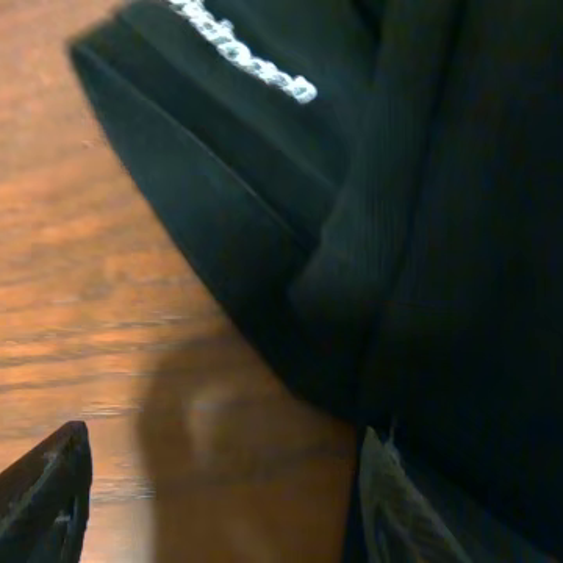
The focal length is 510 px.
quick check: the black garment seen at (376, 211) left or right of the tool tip Right.
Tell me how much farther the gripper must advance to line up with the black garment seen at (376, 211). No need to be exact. Roughly 3 cm.
